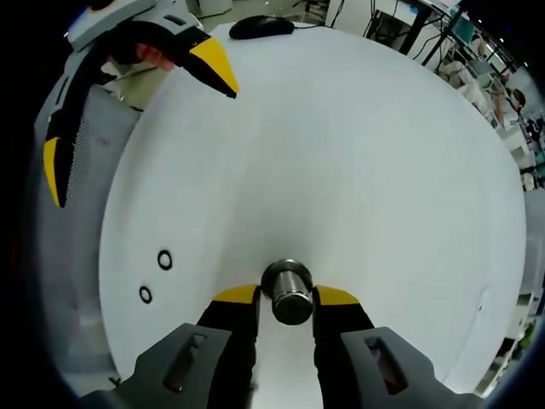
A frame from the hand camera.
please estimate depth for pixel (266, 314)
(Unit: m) 0.131m
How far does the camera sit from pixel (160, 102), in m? 0.174m
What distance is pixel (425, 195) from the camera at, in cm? 15.0cm
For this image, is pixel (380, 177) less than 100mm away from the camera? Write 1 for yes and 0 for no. 0
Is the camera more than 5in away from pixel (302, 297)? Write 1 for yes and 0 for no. 0
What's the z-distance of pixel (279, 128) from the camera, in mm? 161mm
